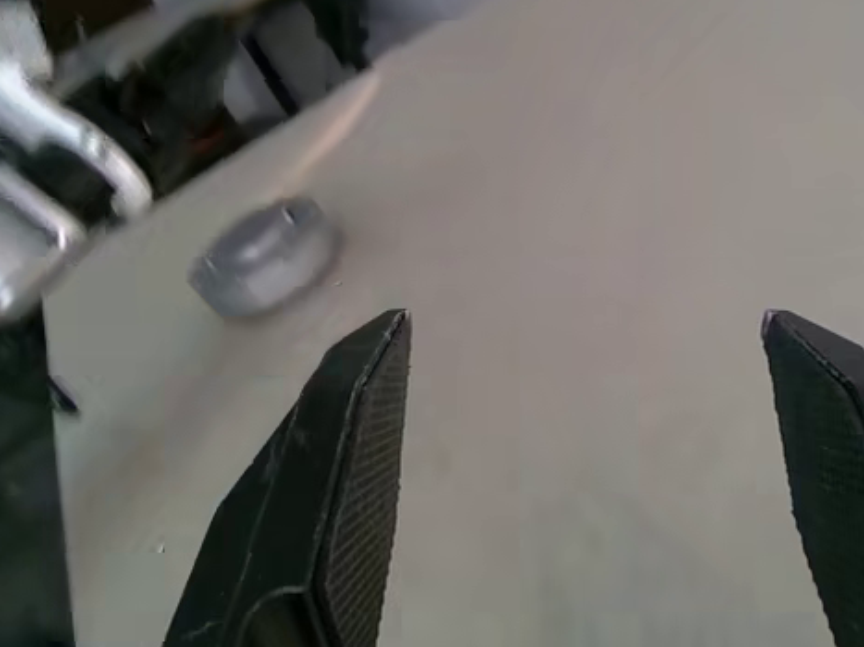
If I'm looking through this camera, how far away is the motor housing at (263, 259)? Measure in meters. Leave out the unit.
0.456
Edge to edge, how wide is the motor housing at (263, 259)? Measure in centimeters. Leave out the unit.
6.2
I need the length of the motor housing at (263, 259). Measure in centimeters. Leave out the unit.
9.2
